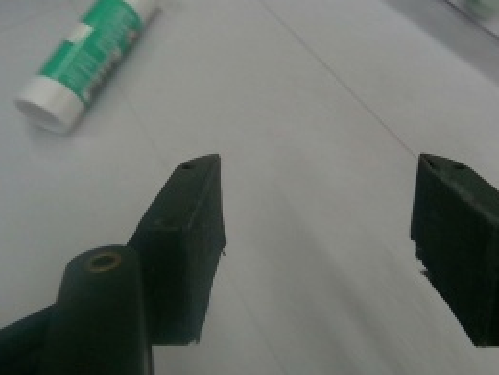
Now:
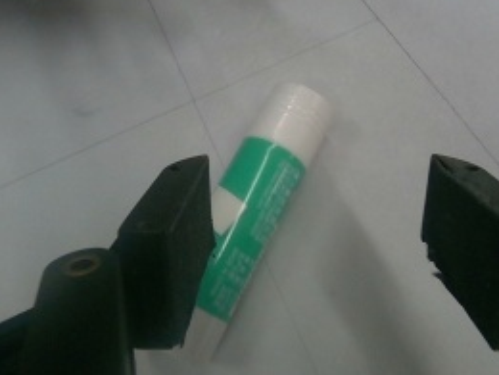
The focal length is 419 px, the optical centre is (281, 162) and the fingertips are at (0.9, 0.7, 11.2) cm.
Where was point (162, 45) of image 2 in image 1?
out of view
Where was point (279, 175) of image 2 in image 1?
[118, 15]
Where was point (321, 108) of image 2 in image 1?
out of view
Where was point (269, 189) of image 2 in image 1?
[111, 21]
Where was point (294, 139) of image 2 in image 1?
out of view
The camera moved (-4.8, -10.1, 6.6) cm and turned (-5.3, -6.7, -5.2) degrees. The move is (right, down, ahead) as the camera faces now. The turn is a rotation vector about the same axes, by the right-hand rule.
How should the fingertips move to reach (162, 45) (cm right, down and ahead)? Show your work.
In image 1: out of view, so can't triangulate
Estimated depth: about 20.0 cm
Right of the camera = (x - centre x) * depth / focal length = (162 - 281) * 20.0 / 419 = -5.7 cm
Down from the camera = (y - centre y) * depth / focal length = (45 - 162) * 20.0 / 419 = -5.6 cm
Offset = (right, down, depth) - fingertips = (-5.7, -5.6, 20.0) - (0.9, 0.7, 11.2) = (-6.6, -6.3, 8.8) cm
Between the fingers? no
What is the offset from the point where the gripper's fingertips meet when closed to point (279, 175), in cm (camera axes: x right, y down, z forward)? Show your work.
In image 1: (118, 15)
Lens distortion: small
Without the rotation = (118, 15) rotated by (5.3, 6.7, 5.2) degrees = (183, -36)
Shift in y = -36 - 175 = -211 px
Pixels from centre = -36 - 162 = -198 px
Depth = (focal length * move down - pixels from centre * move ahead) / shift = (419 * (-10.1) - (-198) * 6.6) / (-211) = (-4231.9 - (-1306.8)) / (-211) = -2925.1 / (-211) = 13.9 cm
Right of the camera = (x - centre x) * depth / focal length = (279 - 281) * 13.9 / 419 = -0.1 cm
Down from the camera = (y - centre y) * depth / focal length = (175 - 162) * 13.9 / 419 = 0.4 cm
Offset = (right, down, depth) - fingertips = (-0.1, 0.4, 13.9) - (0.9, 0.7, 11.2) = (-1.0, -0.3, 2.7) cm
Between the fingers? no
